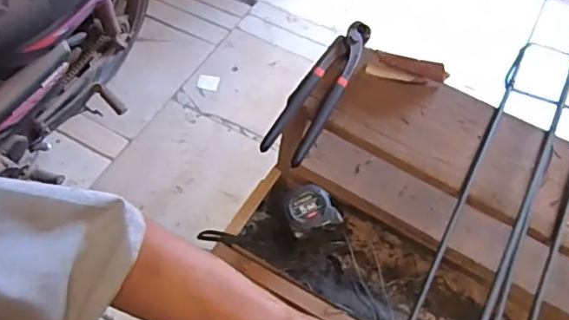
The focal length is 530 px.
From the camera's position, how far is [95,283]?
36.9cm

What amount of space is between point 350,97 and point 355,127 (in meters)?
0.048

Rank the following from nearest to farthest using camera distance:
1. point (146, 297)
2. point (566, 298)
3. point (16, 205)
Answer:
point (16, 205), point (146, 297), point (566, 298)

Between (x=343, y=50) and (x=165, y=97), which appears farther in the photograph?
(x=165, y=97)

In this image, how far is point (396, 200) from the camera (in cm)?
70.7

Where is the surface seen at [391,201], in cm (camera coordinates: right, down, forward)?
(14.1, 5.5, 70.7)

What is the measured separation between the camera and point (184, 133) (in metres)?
1.928

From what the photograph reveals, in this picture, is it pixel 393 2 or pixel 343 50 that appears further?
pixel 393 2

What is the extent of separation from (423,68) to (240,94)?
1418 mm

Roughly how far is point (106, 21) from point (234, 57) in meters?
0.607

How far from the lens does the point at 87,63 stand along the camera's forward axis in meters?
1.688

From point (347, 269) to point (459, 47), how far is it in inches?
76.28

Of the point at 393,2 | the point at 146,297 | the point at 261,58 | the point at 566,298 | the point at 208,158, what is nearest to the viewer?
the point at 146,297

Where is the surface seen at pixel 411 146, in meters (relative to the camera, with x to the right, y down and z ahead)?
(0.140, -0.014, 0.594)

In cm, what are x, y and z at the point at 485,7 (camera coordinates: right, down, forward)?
(89.2, -68.0, 239.5)

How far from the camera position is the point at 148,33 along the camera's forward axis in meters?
2.204

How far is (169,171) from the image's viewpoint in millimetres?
1807

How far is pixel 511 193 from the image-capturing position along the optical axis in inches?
22.26

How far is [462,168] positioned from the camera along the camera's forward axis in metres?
0.581

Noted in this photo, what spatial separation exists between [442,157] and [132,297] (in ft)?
1.199

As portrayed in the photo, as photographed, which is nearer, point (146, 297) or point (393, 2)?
point (146, 297)

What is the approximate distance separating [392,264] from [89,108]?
1.438 metres

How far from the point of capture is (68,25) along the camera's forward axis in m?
1.387
